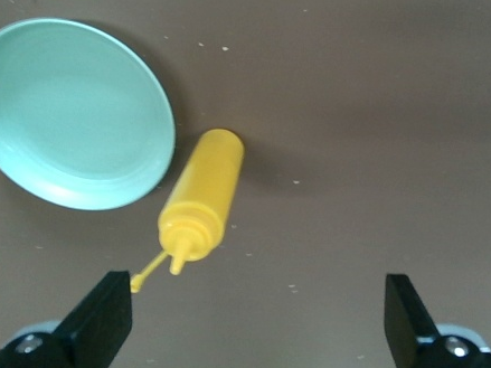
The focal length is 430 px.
Tell me whether the yellow squeeze bottle is left or right of the end effector.
Answer: Left
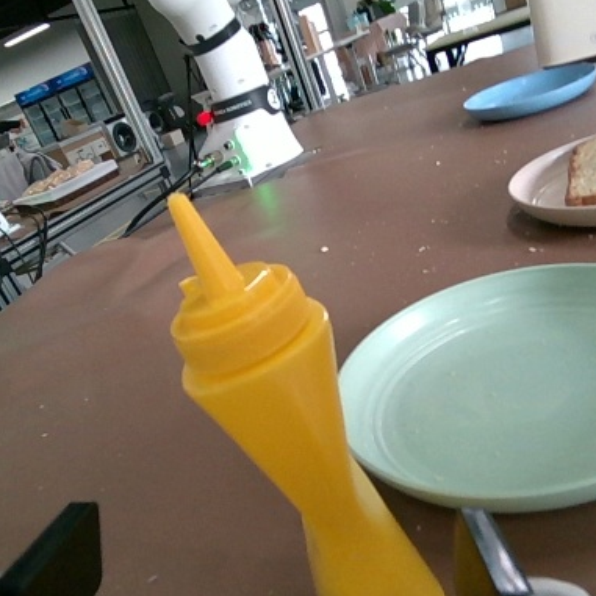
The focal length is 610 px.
Tell me whether the plate at (532, 388) is left or right of the end effector.
Answer: Right
